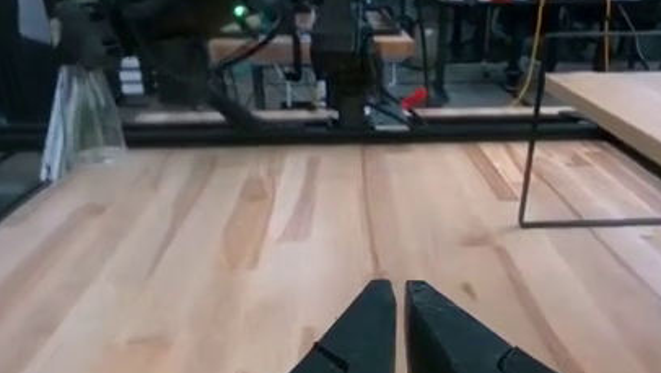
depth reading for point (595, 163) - 25.4 inches.
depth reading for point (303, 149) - 28.6 inches.
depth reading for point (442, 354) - 2.8 inches.
